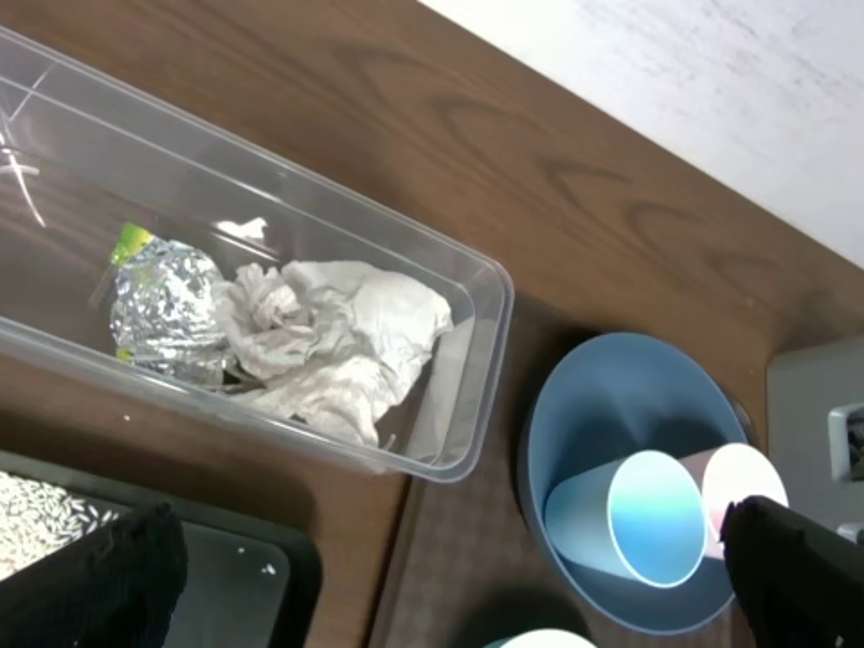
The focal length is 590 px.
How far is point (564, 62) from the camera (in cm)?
54.6
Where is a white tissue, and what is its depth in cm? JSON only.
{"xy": [332, 324], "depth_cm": 35.3}
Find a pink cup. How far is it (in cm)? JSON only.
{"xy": [731, 470], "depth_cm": 38.6}
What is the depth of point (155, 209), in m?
0.367
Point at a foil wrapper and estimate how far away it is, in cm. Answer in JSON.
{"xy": [168, 333], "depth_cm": 32.5}
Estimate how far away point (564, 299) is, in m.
0.486
